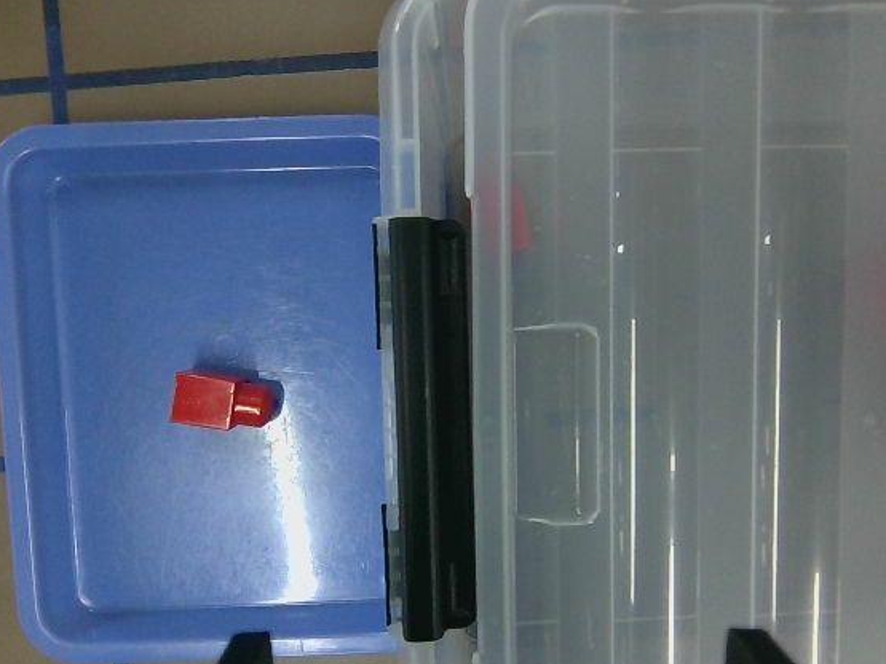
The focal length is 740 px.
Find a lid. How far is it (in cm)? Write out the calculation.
Position in the image: (166, 248)
Edge pixels: (181, 121), (199, 656)
Size in pixels = √((199 − 181)² + (656 − 121)²) = 535 px
Physical size ≈ 33.2 cm
Depth = focal length × physical size / size in pixels = 740 × 33.2 / 535 = 45.9 cm
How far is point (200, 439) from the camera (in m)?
0.48
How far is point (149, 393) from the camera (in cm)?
47.8
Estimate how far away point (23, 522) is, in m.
0.46
